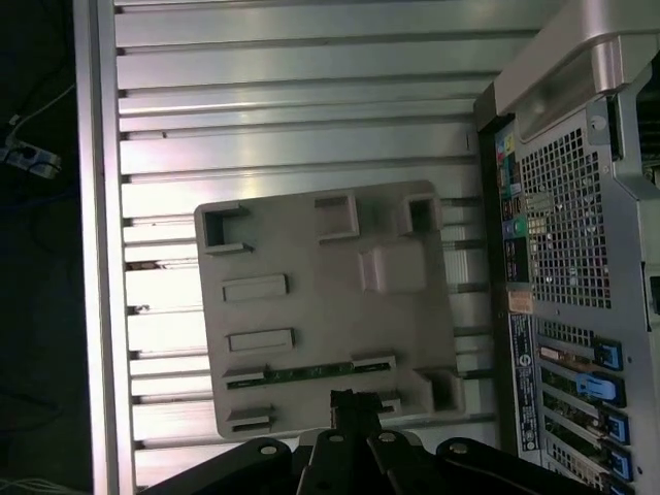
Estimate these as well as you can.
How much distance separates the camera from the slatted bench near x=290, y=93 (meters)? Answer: 0.375 meters or so.
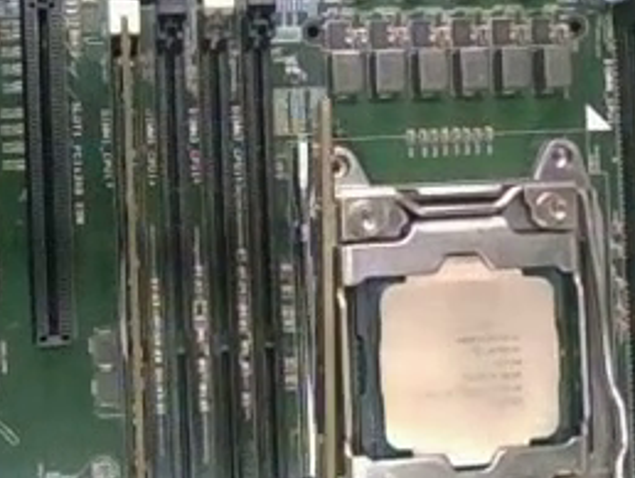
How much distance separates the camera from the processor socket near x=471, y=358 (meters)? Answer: 0.234 meters or so.
